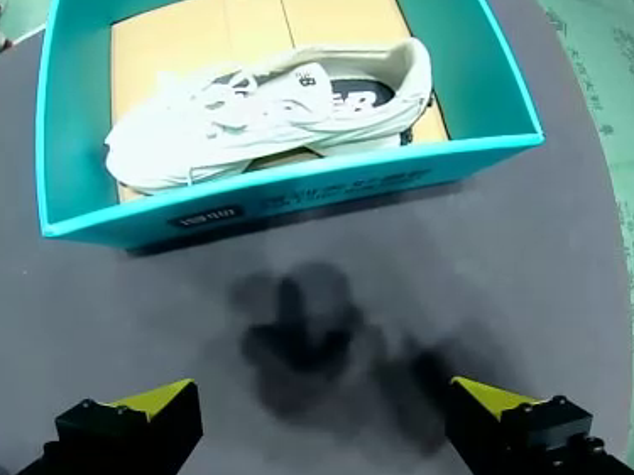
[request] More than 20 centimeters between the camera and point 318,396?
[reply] Yes
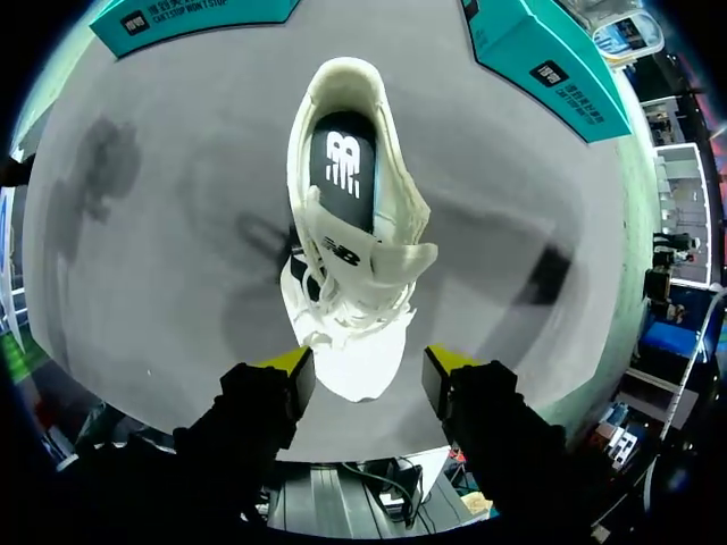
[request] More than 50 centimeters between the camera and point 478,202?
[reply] No
